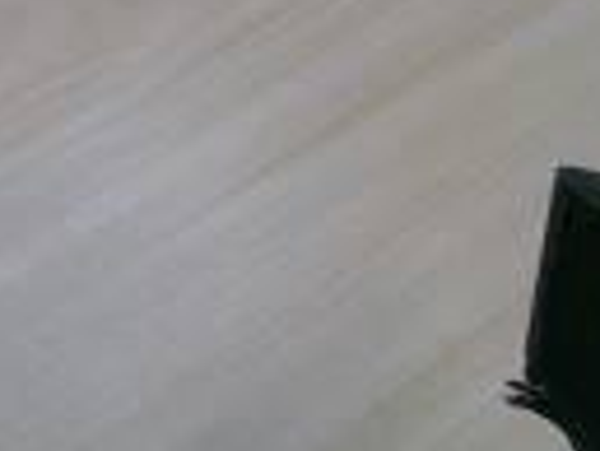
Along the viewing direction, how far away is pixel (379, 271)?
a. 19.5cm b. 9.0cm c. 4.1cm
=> a. 19.5cm
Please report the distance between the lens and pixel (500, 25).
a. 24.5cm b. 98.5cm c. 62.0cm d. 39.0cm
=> a. 24.5cm
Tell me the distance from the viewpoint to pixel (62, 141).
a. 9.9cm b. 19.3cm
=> b. 19.3cm
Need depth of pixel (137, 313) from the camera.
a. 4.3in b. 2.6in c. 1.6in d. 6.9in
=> d. 6.9in
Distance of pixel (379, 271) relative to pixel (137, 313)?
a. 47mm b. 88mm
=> a. 47mm
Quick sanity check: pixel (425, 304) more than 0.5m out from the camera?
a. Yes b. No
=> b. No
